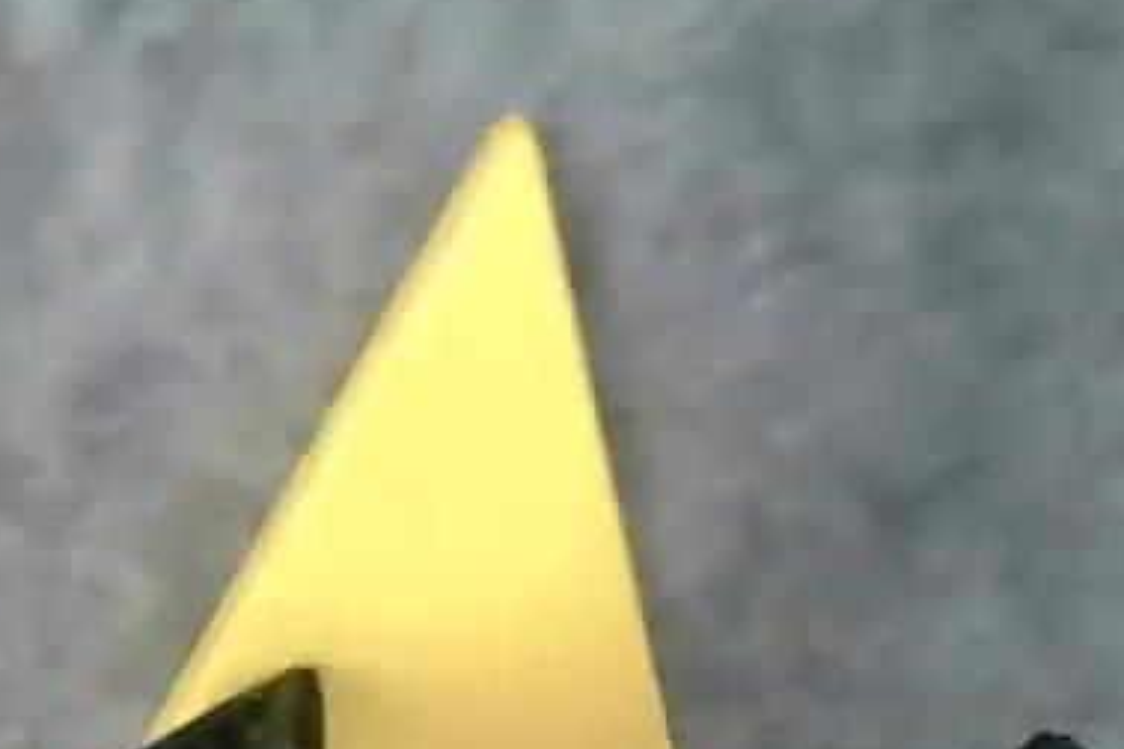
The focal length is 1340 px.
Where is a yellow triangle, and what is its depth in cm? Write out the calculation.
Location: (444, 563)
Edge pixels: (184, 670), (631, 569)
Span in pixels = √((631 - 184)² + (670 - 569)²) = 458 px
Physical span ≈ 4.1 cm
Depth = focal length · physical span / span in pixels = 1340 · 4.1 / 458 = 12.0 cm
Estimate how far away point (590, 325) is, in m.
0.121
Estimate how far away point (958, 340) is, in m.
0.129
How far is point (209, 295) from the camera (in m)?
0.113
